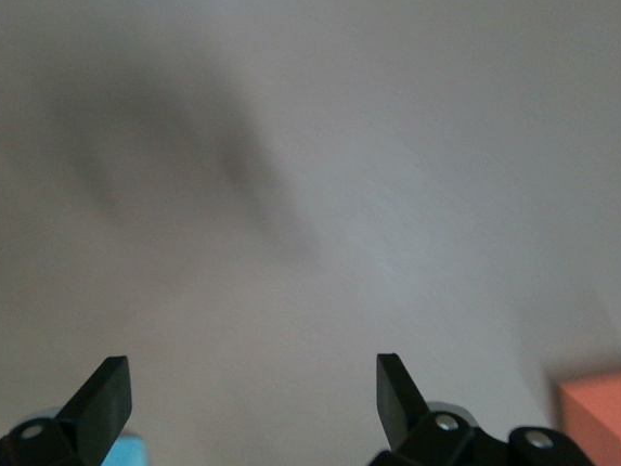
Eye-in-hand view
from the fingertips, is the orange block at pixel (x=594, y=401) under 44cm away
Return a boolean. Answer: True
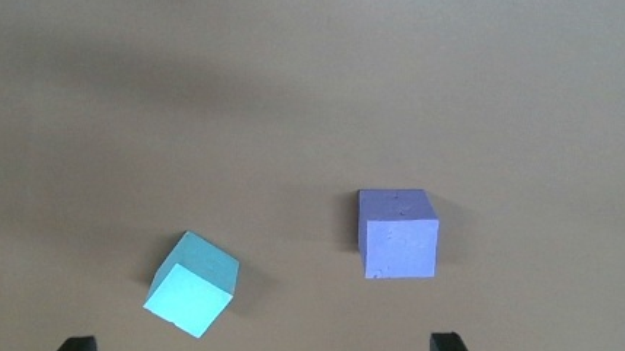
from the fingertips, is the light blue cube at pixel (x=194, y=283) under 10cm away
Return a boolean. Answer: False
